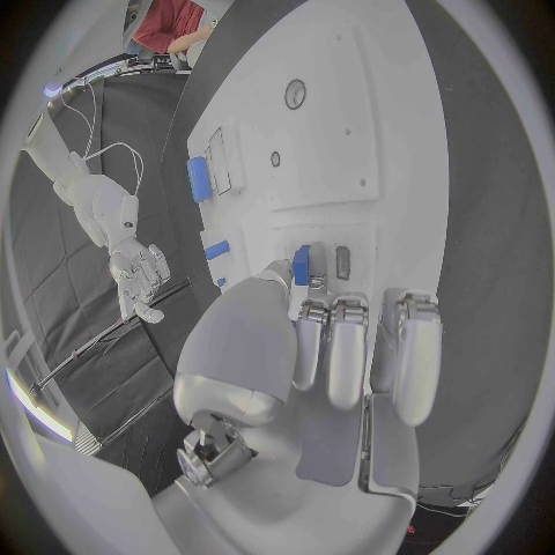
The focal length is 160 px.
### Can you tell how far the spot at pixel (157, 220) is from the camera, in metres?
0.698

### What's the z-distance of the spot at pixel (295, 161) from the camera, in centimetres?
11.8

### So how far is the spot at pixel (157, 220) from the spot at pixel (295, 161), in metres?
0.914

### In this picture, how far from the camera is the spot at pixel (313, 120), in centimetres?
9.3

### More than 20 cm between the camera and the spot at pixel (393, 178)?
no

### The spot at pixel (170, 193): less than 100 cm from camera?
yes

